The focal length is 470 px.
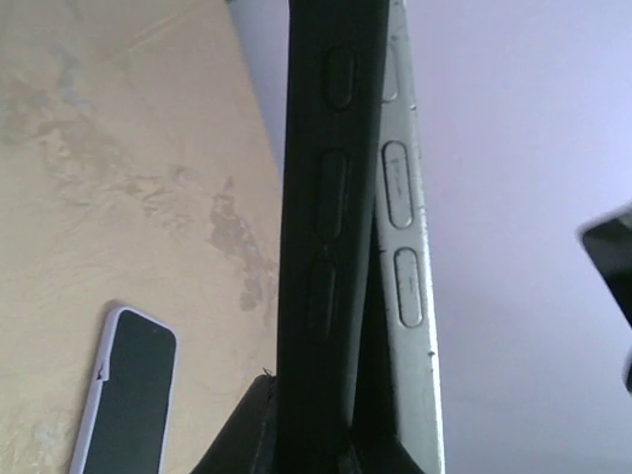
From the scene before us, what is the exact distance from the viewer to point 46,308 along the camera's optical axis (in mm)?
320

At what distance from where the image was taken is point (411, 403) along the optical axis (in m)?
0.069

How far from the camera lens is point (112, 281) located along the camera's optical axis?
1.254 feet

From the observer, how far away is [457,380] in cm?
79.8

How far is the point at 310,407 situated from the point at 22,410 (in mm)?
301

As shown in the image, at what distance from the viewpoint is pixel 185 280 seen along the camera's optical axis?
46.9 centimetres

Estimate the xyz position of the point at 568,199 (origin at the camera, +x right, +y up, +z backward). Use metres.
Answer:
(0.366, 0.054, -0.692)

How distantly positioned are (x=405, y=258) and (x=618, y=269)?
0.185 m

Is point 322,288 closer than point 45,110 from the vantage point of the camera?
Yes

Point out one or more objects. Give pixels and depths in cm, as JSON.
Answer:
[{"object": "pale grey strip", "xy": [401, 220], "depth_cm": 6.7}]

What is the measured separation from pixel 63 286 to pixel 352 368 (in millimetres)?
334

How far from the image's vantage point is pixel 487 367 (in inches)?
30.58

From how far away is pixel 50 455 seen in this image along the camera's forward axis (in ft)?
0.972

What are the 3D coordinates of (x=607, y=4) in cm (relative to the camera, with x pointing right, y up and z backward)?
(38.9, 31.2, -63.5)

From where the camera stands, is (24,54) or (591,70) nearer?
(24,54)

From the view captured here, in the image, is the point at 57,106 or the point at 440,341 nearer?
the point at 57,106

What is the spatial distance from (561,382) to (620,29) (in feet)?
1.697

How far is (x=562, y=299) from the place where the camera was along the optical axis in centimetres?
72.0
